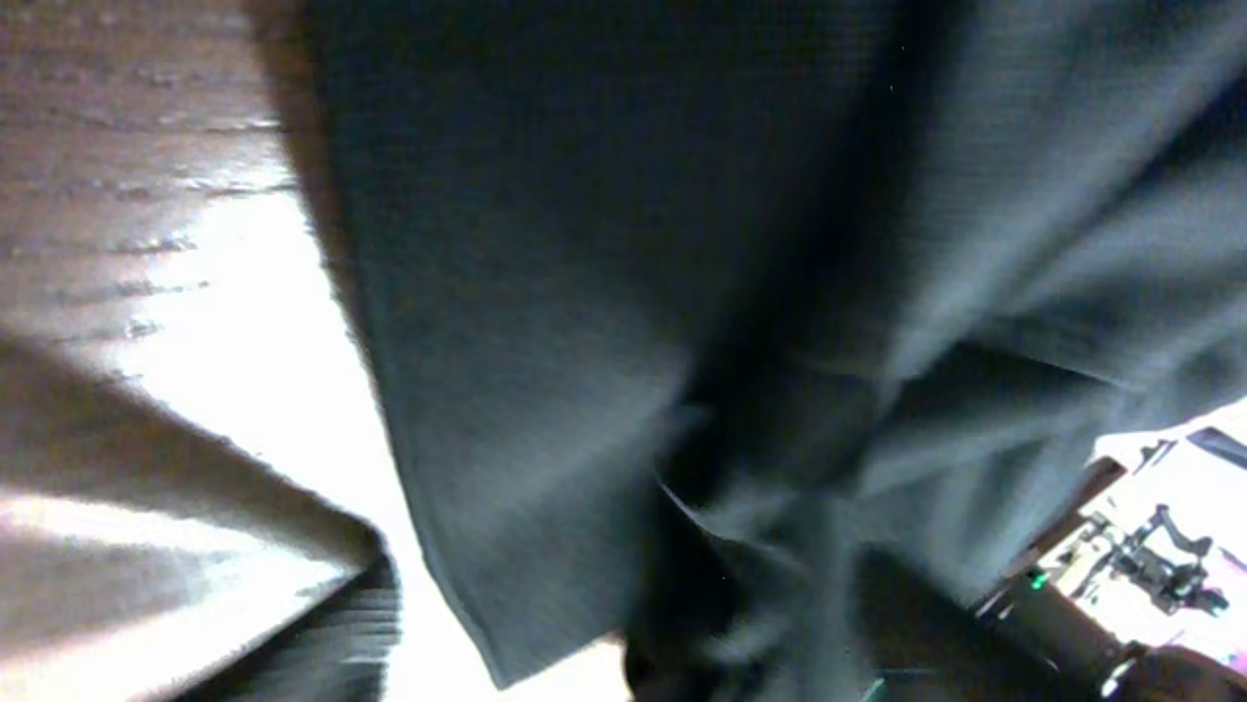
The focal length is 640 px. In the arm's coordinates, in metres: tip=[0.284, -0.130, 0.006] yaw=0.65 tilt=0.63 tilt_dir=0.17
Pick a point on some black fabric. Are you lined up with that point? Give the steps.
Black fabric: at (716, 231)
Going straight down, the gripper lands at: (572, 503)
Offset right in the image ≈ 0.023 m
Offset up in the image ≈ 0.045 m
Image right, in the arm's axes = (cos(yaw), sin(yaw)) = (cos(0.65), sin(0.65)) = (0.796, 0.605)
Image up, in the arm's axes = (-sin(yaw), cos(yaw)) = (-0.605, 0.796)
Move = offset right × image right + offset up × image up = 0.023 × (0.796, 0.605) + 0.045 × (-0.605, 0.796) = (-0.009, 0.050) m
Goal = tip + move = (0.284, -0.130) + (-0.009, 0.050) = (0.275, -0.080) m
Length of the move = √((-0.009)² + 0.050²) = 0.051 m
Lined up (within 0.02 m)? 0.051 ≥ 0.02, so no
